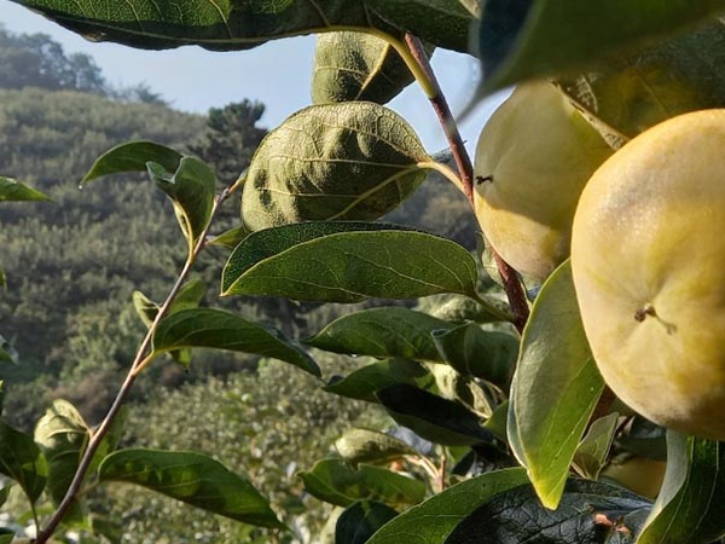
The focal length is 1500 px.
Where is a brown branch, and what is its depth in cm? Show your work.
Location: (468, 175)
Edges: (407, 33), (523, 325)
Size in the image = √((523 - 407)² + (325 - 33)²) = 314 px
Physical size ≈ 10.2 cm
Distance = focal length × physical size / size in the image = 1500 × 10.2 / 314 = 48.7 cm
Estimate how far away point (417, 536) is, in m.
0.46
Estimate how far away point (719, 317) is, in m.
0.33
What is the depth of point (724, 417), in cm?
33.8
